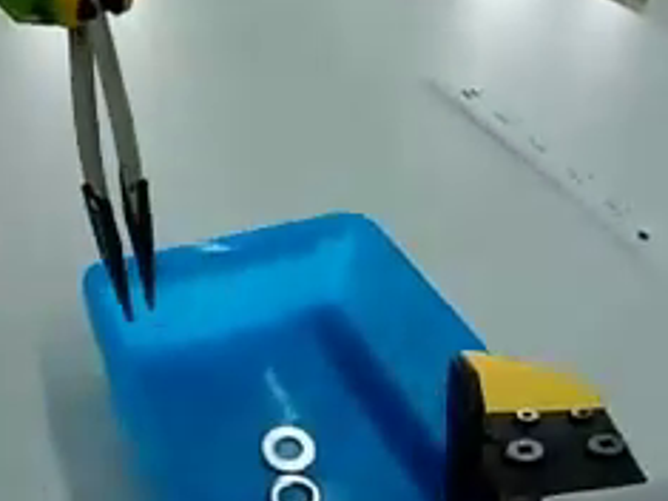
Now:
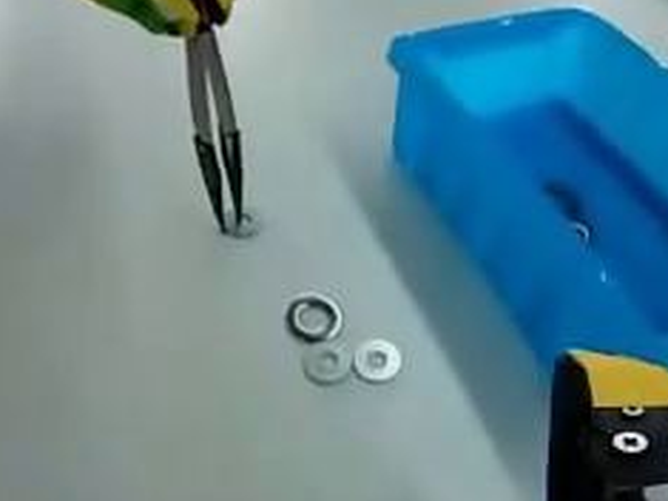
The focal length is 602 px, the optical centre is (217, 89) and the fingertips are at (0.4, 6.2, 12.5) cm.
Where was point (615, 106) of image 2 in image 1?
[385, 324]
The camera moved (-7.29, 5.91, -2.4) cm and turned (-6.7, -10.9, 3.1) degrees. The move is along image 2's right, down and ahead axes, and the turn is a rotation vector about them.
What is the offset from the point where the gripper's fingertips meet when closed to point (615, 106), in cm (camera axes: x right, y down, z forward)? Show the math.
Match in image 1: (385, 324)
Lens distortion: too large to triangulate
Estimated depth ≈ 24.3 cm
Right of the camera ≈ 19.1 cm
Down from the camera ≈ 0.8 cm
From the fingertips = (right, down, depth) - fingertips = (19.1, 0.8, 24.3) - (0.4, 6.2, 12.5) = (18.7, -5.4, 11.8) cm
Between the fingers? no
